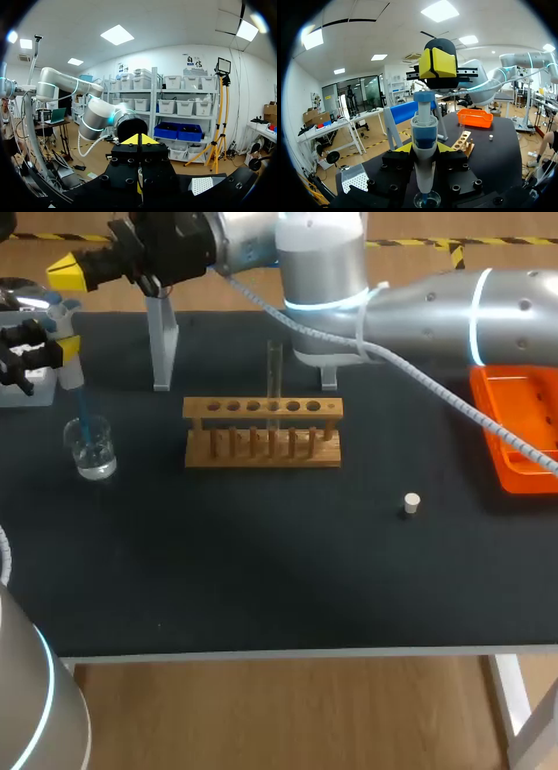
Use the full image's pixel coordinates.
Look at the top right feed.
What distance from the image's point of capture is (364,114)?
5.196ft

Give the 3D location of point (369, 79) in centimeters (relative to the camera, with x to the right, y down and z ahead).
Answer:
(-353.3, -189.7, 501.4)

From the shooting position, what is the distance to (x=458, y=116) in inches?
27.29

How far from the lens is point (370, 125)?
2976mm

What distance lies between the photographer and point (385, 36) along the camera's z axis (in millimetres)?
1735

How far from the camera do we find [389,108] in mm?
325

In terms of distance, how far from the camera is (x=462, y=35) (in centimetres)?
200.7

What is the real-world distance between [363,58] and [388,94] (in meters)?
2.508

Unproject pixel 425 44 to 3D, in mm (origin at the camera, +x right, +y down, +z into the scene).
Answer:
(54, -2314, 2754)

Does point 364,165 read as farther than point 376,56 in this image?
No

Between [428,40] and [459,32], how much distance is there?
1.068 m

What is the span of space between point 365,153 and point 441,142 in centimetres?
173.9

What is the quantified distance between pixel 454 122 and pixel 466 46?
148.89 inches

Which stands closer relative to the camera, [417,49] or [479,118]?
[479,118]

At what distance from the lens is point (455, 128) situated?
2.105ft

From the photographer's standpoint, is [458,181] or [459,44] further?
[459,44]

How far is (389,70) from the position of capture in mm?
4626
